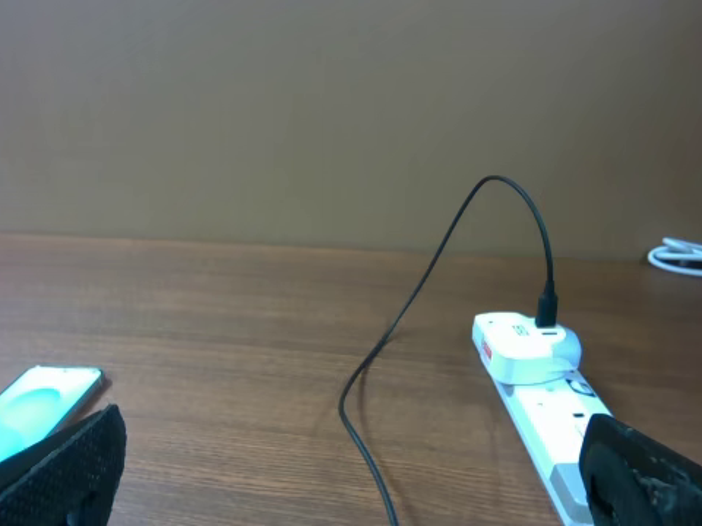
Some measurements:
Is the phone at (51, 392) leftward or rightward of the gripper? left
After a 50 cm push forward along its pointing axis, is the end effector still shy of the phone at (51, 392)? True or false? false
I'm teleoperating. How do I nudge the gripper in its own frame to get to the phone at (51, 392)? left 24.1 cm, then down 17.8 cm, then forward 22.3 cm
